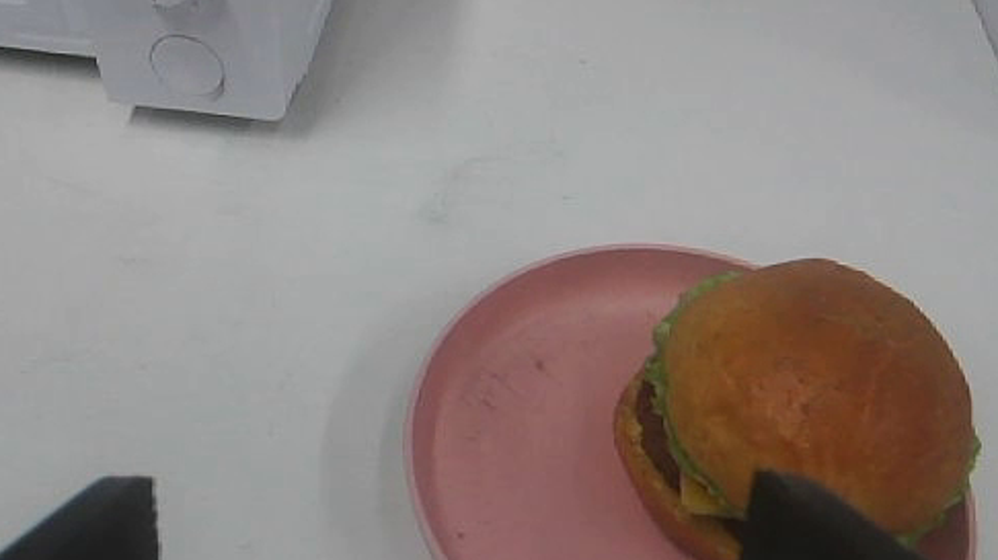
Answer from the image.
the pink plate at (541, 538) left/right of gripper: Right
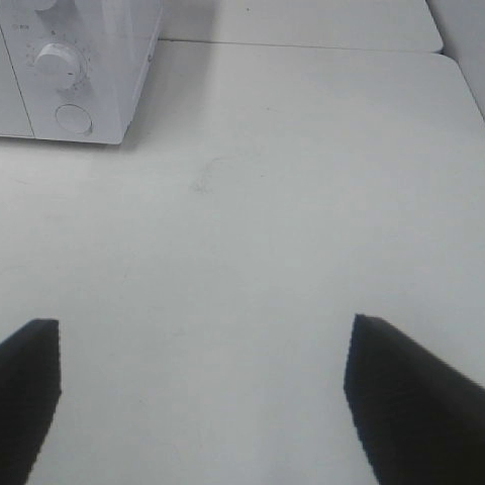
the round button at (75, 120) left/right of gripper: Left
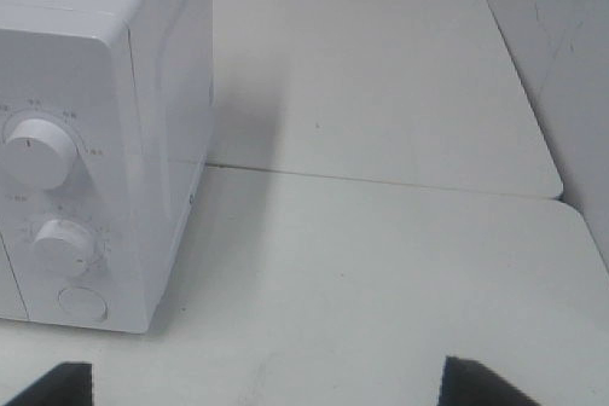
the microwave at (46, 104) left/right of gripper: Left
